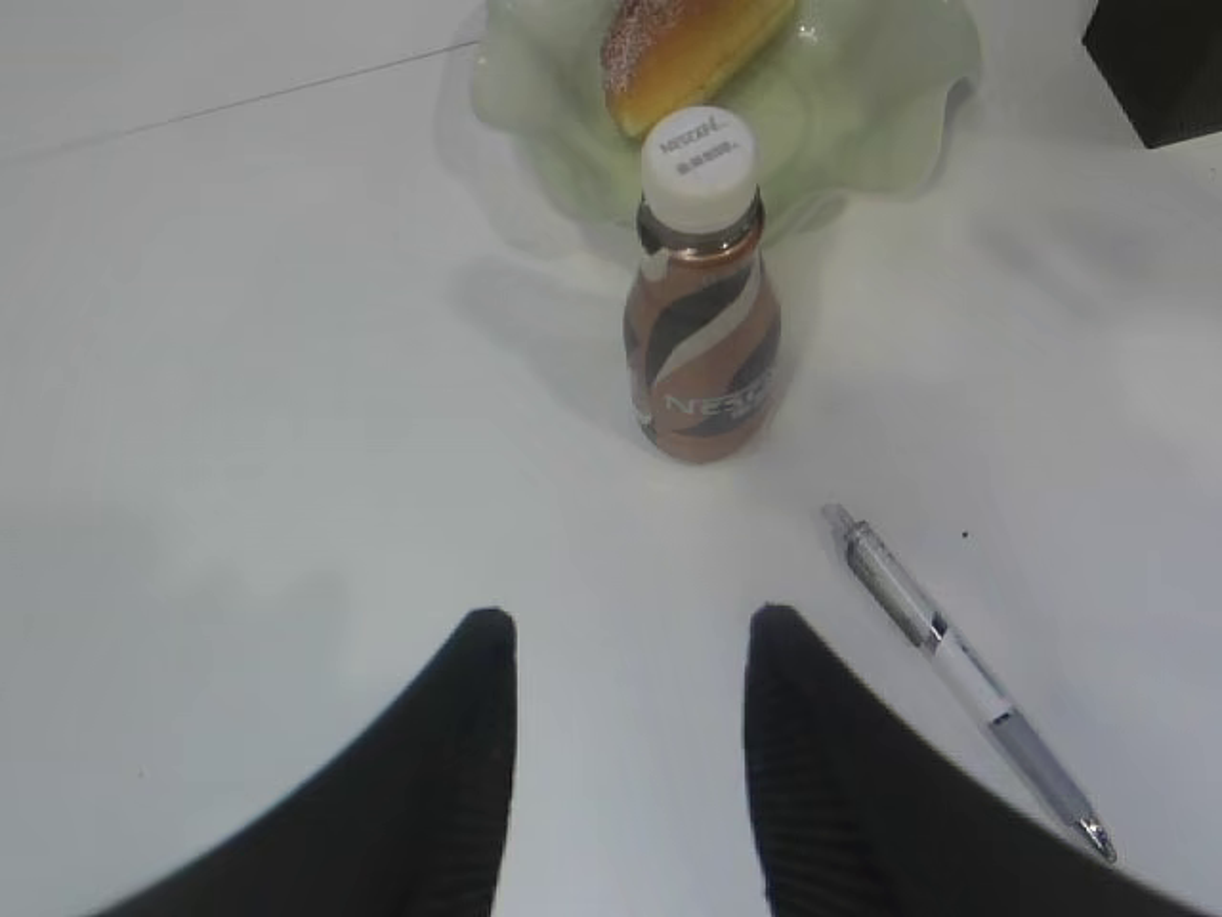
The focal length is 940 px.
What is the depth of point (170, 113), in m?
0.497
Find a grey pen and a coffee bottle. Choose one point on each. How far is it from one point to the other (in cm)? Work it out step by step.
Grey pen: at (919, 616), depth ≈ 35.0 cm
Coffee bottle: at (701, 316), depth ≈ 29.5 cm
Difference in the image plane ≈ 13.5 cm
Depth difference = 35.0 - 29.5 = 5.5 cm
Total distance = √(difference in the image plane² + depth difference²) = √(13.5² + 5.5²) = 14.6 cm
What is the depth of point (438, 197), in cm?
46.0
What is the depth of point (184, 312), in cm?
44.6
